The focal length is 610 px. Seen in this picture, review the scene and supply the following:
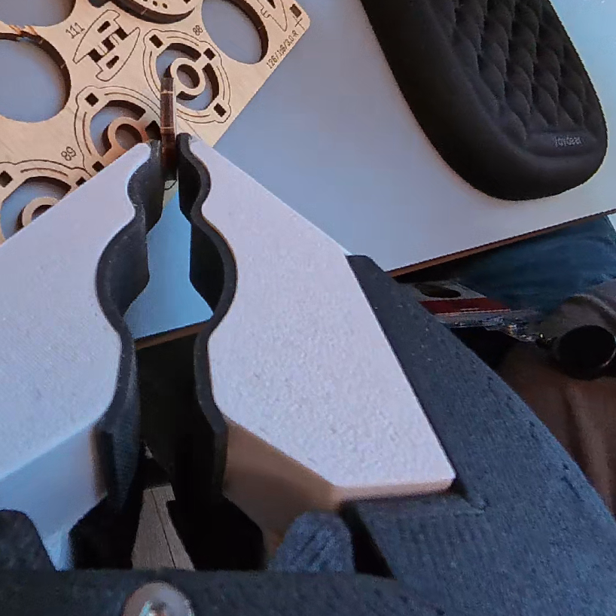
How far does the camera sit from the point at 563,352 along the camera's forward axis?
381 mm

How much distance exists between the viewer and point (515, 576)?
2.66 inches

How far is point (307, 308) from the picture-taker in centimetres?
8.9

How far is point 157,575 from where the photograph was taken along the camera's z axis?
5.7 centimetres
